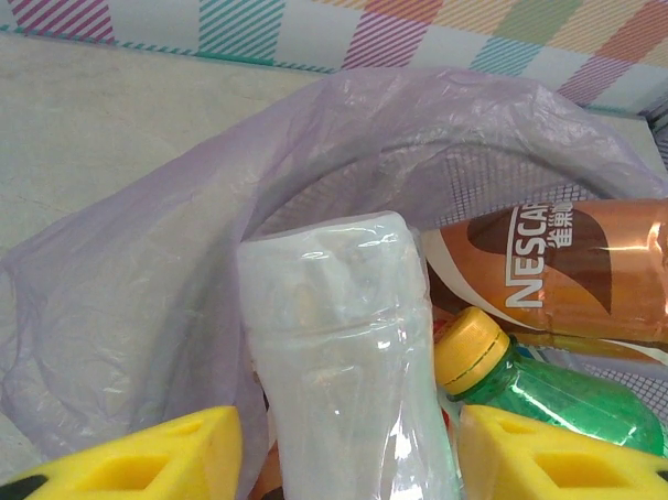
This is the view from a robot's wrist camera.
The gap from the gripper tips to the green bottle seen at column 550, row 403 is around 80 mm.
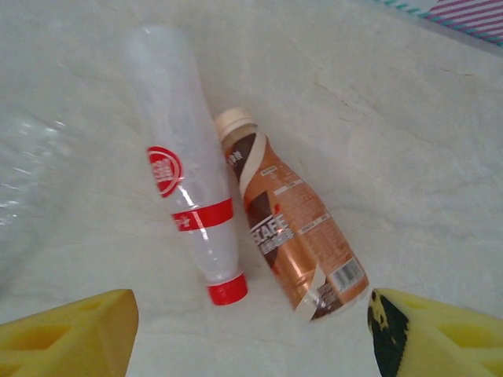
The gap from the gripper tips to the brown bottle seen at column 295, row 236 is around 113 mm.
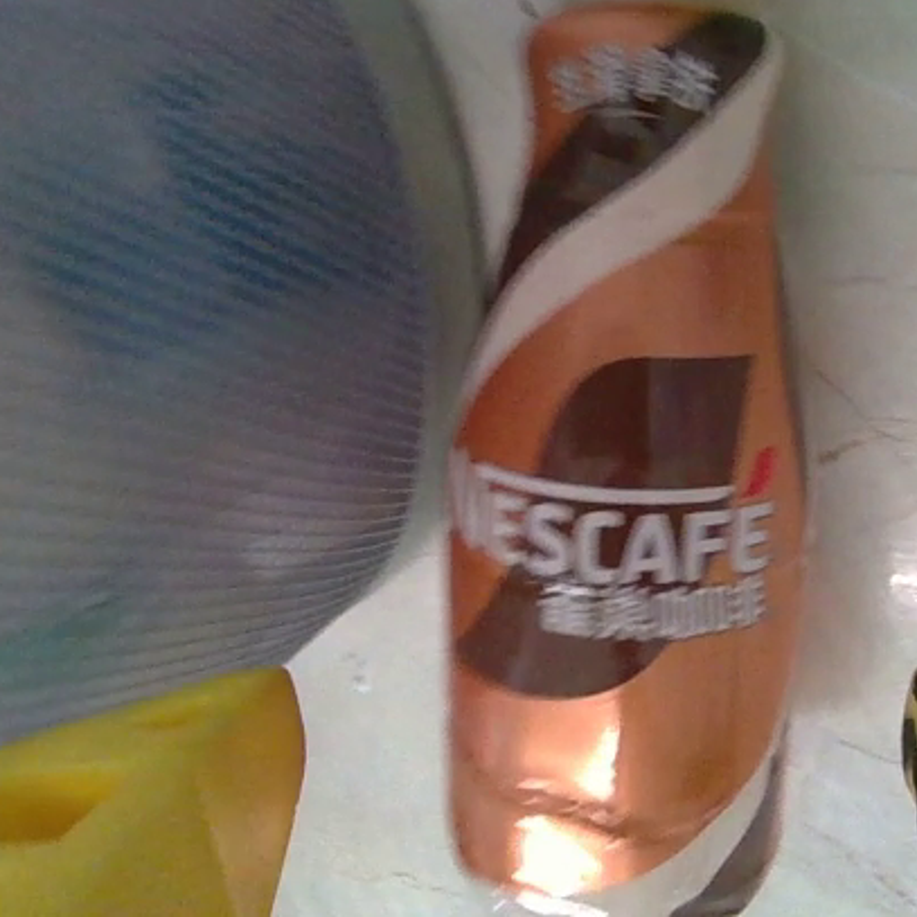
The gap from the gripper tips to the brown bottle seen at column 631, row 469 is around 31 mm.
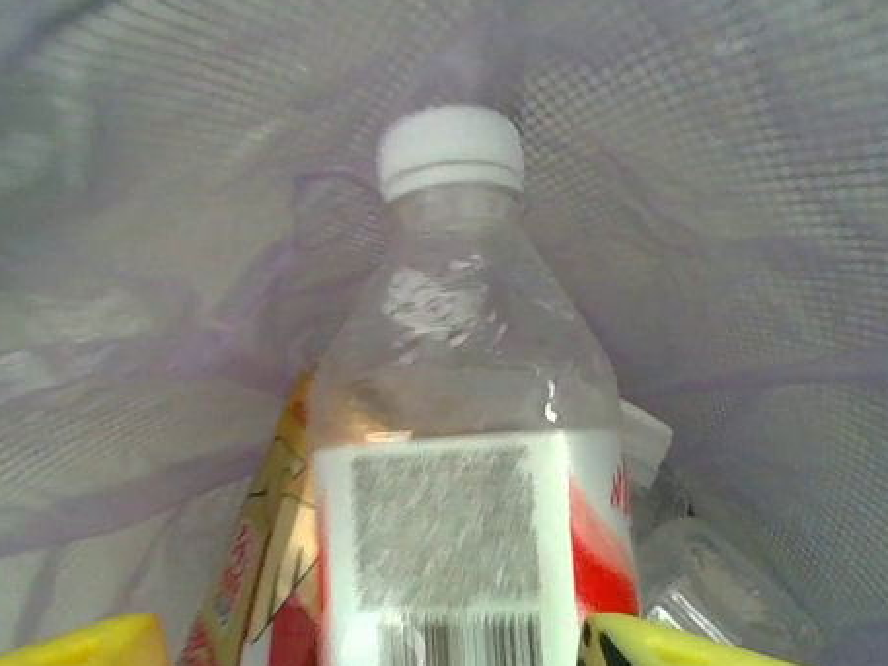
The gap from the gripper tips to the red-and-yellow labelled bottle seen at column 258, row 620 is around 162 mm.
